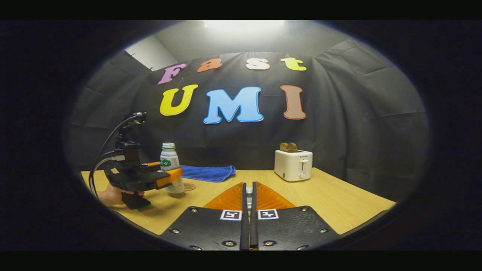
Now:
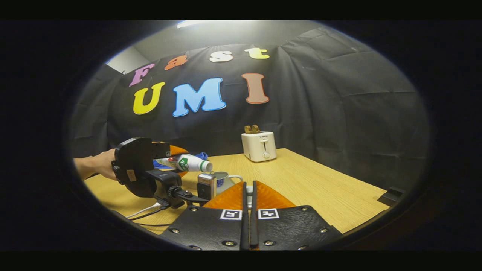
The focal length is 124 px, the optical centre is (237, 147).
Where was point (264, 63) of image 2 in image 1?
[301, 75]
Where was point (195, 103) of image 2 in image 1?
[229, 111]
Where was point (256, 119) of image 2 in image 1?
[291, 135]
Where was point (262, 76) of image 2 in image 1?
[300, 89]
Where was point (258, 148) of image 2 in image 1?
[295, 167]
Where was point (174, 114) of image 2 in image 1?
[204, 121]
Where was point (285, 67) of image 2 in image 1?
[322, 81]
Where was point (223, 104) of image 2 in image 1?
[260, 117]
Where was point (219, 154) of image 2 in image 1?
[247, 168]
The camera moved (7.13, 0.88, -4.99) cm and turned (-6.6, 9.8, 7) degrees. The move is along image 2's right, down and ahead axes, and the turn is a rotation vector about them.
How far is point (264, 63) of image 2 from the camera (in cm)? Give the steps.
Same point in image 1: (301, 75)
Lens distortion: too large to triangulate
Estimated depth ≈ 69.7 cm
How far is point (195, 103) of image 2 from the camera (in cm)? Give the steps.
Same point in image 1: (229, 111)
Lens distortion: too large to triangulate
Estimated depth ≈ 75.4 cm
